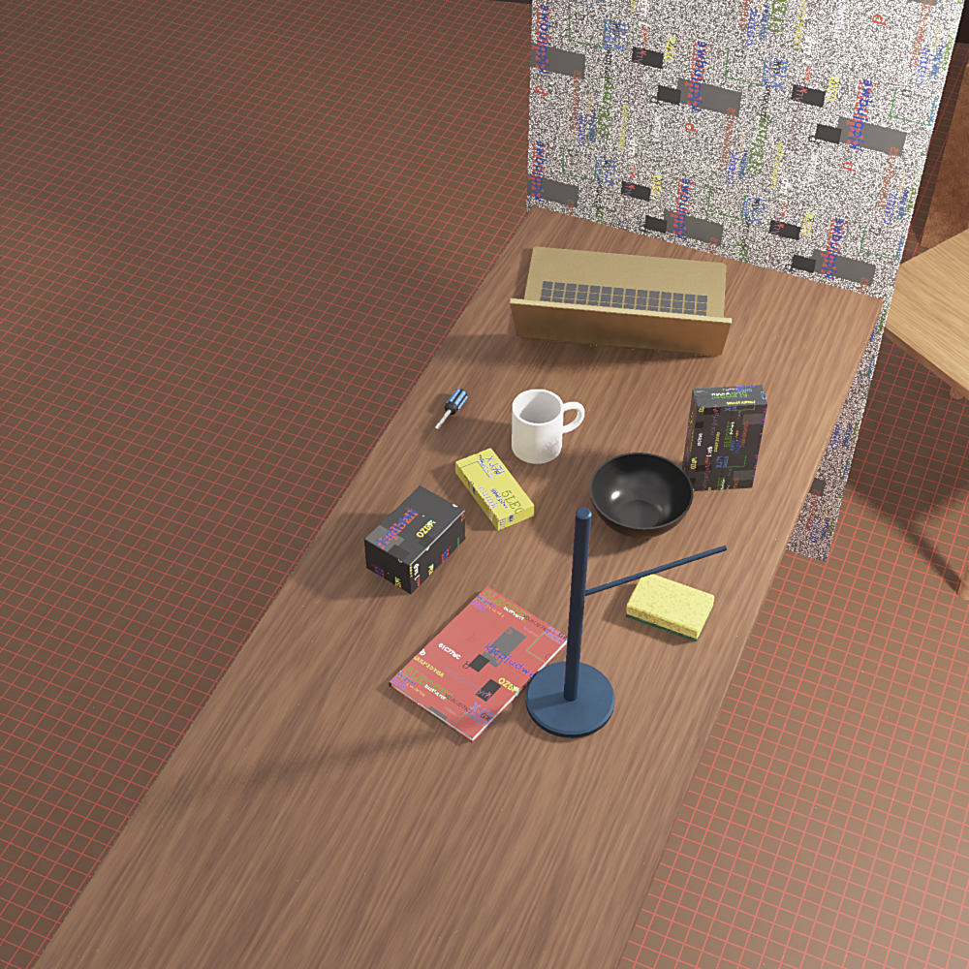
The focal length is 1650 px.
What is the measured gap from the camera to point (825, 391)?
249.2 centimetres

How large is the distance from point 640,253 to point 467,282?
0.99 m

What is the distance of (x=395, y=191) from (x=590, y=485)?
1773 mm

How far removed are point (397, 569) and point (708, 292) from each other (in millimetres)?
763

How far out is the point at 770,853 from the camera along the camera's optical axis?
8.846 feet

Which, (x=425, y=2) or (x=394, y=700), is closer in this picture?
(x=394, y=700)

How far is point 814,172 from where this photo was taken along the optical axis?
2.52 meters

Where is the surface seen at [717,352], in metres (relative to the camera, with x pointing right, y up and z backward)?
(0.357, 0.203, -2.520)

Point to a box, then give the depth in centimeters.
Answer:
(724,436), 227.4 centimeters

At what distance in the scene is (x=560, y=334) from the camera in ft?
8.28

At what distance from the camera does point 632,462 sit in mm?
2334

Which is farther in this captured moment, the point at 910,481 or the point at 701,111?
the point at 910,481

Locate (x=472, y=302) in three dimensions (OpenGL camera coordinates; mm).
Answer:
(-19, 290, -2627)

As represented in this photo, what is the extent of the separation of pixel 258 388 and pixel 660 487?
132.5 centimetres

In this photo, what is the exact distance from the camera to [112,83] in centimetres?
417.1

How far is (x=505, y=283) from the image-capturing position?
2659mm

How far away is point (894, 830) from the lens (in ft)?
8.94

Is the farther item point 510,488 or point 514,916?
point 510,488
